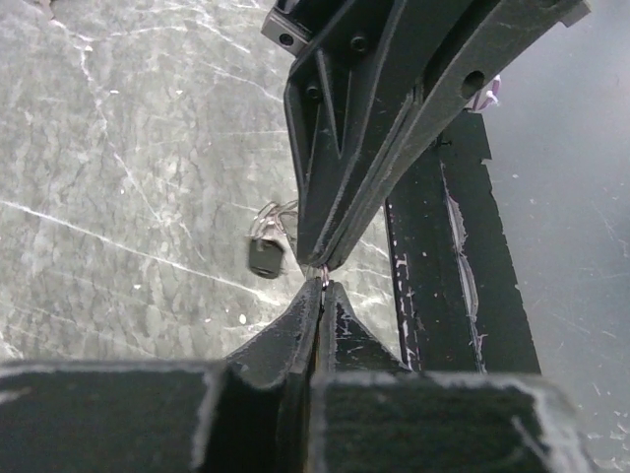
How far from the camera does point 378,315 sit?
0.372m

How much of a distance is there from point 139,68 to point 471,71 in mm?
449

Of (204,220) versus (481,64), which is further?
(204,220)

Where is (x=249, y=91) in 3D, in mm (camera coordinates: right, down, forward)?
(-72, -162, 482)

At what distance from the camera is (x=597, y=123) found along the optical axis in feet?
1.615

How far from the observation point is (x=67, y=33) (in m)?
0.504

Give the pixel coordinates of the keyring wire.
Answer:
(324,279)

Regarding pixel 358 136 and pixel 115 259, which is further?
pixel 115 259

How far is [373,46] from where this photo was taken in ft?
0.496

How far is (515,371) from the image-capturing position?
0.350 m

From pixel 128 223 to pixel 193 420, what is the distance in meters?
0.401

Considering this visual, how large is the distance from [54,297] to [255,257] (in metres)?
0.167

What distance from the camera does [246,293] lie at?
375mm

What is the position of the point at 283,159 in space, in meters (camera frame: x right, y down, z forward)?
(-0.032, -0.079, 0.442)

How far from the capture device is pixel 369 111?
13.1cm

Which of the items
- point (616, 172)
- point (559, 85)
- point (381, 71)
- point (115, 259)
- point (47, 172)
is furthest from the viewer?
point (559, 85)

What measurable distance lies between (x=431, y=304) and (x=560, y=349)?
0.397 ft

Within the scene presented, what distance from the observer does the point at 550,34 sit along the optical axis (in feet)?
1.848

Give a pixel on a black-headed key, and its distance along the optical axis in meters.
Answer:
(265, 257), 0.391 meters
